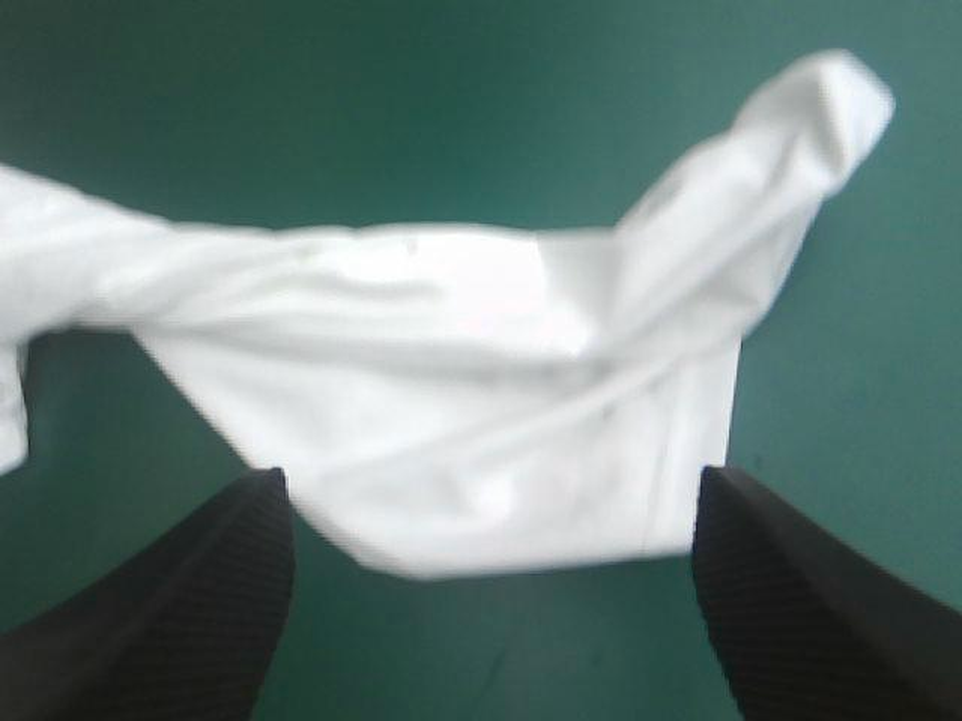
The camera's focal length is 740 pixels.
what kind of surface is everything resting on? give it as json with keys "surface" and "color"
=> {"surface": "plain flat surface", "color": "dark green"}
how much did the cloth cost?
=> can't tell from a photo
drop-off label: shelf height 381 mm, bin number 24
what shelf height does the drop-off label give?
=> the label gives a shelf height of 381 mm.
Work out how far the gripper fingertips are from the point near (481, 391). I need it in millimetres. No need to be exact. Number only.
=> 184
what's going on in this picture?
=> a crumpled white piece of fabric lies on a dark green surface, with two dark gripper fingers reaching in from the bottom corners.
